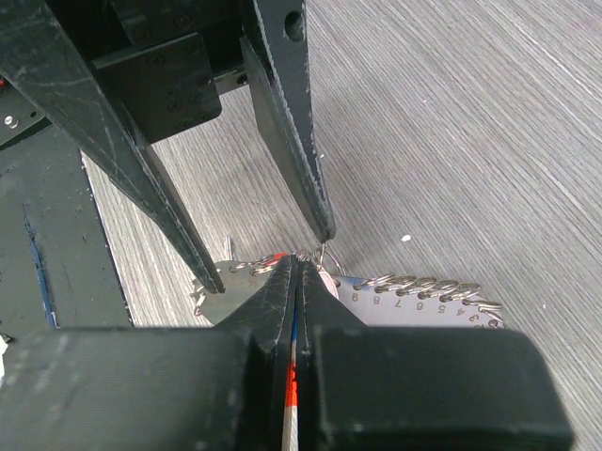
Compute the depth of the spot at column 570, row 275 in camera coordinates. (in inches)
The depth is 7.8 in.

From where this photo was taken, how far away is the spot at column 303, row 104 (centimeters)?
The spot at column 303, row 104 sits about 13.0 cm away.

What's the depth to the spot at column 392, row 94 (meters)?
About 0.253 m from the camera.

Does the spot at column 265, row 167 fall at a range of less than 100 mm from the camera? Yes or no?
No.

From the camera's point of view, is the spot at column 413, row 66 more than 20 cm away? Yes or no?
Yes.

